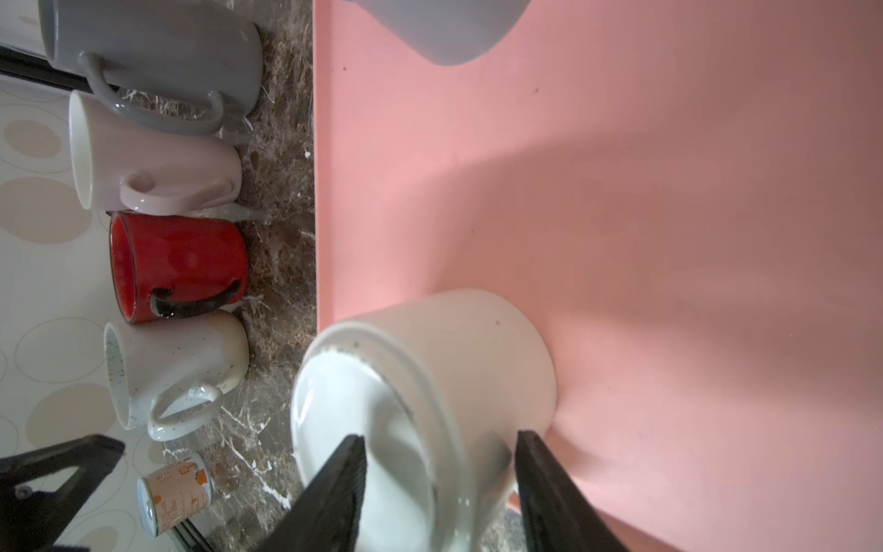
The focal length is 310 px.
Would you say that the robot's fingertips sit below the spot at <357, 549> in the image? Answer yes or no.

no

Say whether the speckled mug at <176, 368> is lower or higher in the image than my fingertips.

higher

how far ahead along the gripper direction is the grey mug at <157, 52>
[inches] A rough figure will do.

8

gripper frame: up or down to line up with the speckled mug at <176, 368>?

down

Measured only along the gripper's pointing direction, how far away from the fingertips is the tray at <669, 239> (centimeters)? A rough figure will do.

4

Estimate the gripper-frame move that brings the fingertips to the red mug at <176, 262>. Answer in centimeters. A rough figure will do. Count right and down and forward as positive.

-22, 2, 17

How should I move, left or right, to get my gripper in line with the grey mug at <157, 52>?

left

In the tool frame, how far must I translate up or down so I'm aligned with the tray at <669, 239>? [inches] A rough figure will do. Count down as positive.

-2

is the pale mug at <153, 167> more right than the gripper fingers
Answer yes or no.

no

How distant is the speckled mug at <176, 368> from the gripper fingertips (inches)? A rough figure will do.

11

